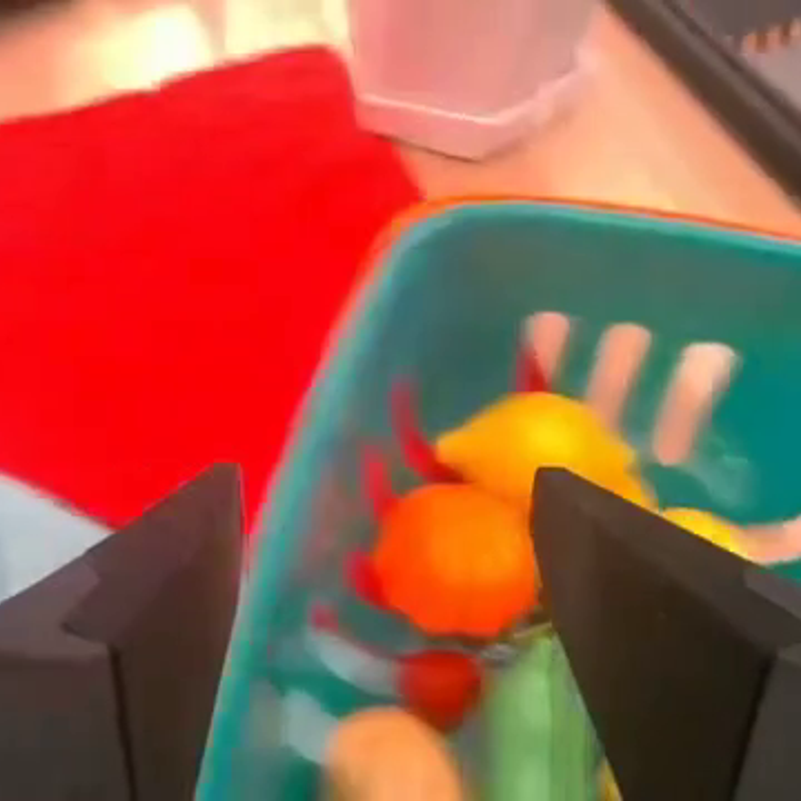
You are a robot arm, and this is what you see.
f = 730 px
1. Q: in the gripper's own frame, how should the end effector translate to align with the red tomato at pixel (441,677)?
A. 28 mm left, 110 mm up B. 28 mm left, 110 mm down C. 28 mm right, 110 mm up D. 28 mm right, 110 mm down
D
2. How far ahead of your fingertips is the red tomato at pixel (441,677), counting only the way the gripper faces?
A. 412 mm B. 191 mm C. 89 mm
C
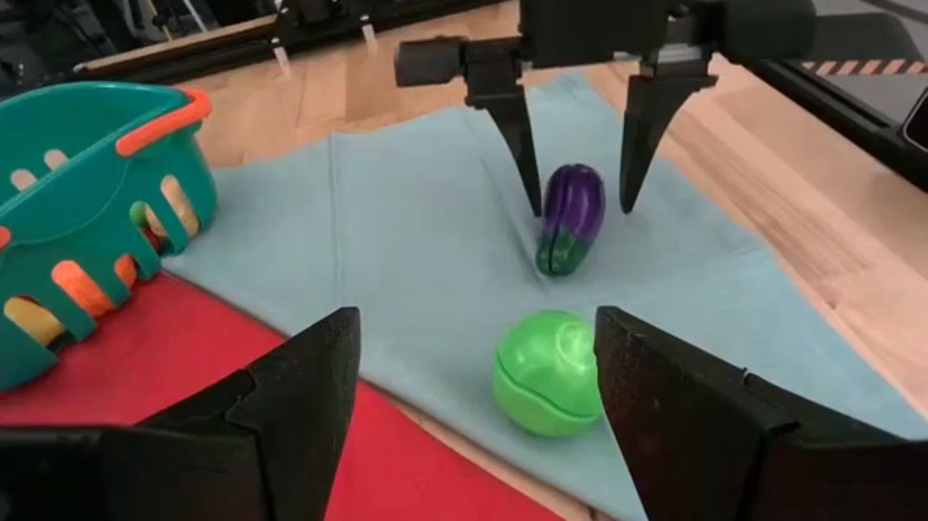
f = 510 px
3. How far ahead of your fingertips is the teal tub at pixel (60,211), counting only the way the gripper faces?
A. 155 mm B. 228 mm
A
